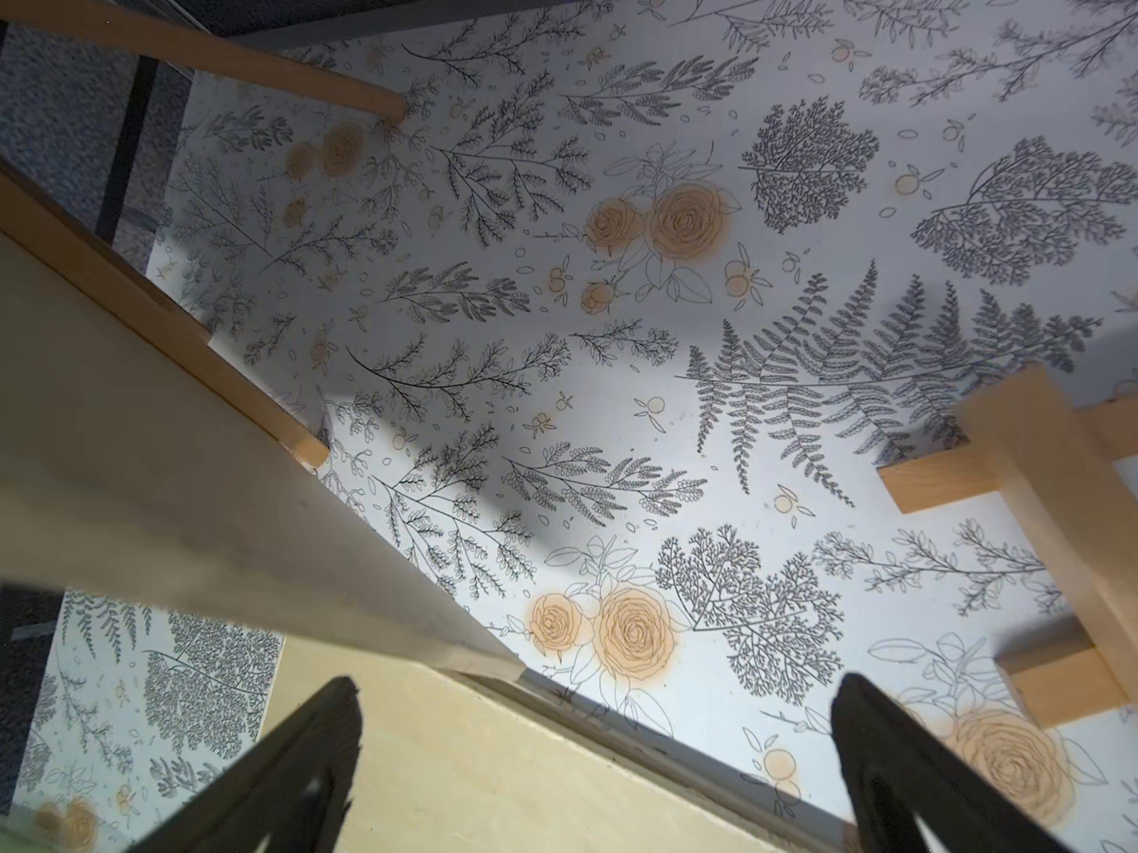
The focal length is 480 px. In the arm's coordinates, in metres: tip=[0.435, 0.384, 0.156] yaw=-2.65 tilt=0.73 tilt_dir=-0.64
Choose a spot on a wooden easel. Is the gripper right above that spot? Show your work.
Wooden easel: at (1019, 446)
Where the gripper would land: (698, 602)
Offset right in the picture: about 0.109 m
Offset up in the picture: about 0.056 m
Picture right, in the arm's axes = (cos(yaw), sin(yaw)) = (cos(-2.65), sin(-2.65)) = (-0.882, -0.472)
Picture up, in the arm's axes = (-sin(yaw), cos(yaw)) = (0.472, -0.882)
Move = offset right * picture right + offset up * picture up = 0.109 * (-0.882, -0.472) + 0.056 * (0.472, -0.882) = (-0.070, -0.101) m
New position = tip + move = (0.435, 0.384) + (-0.070, -0.101) = (0.365, 0.283) m
Distance to move = sqrt((-0.070)^2 + (-0.101)^2) = 0.123 m
Lined up (within 0.02 m)? 0.123 >= 0.02, so no
